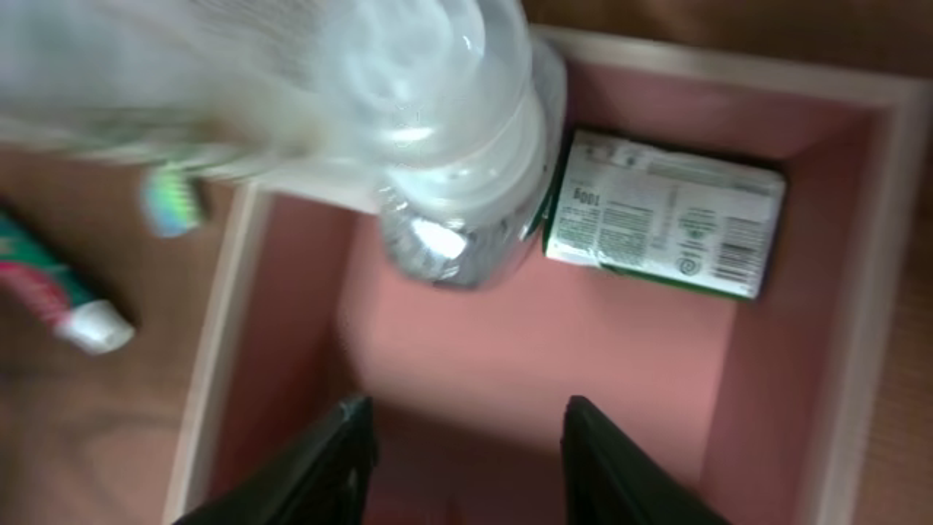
Prompt: Compute the distance from the fingertips to the toothpaste at pixel (x=82, y=318). [centimeters] Roughly is fine.
Response: 26 centimetres

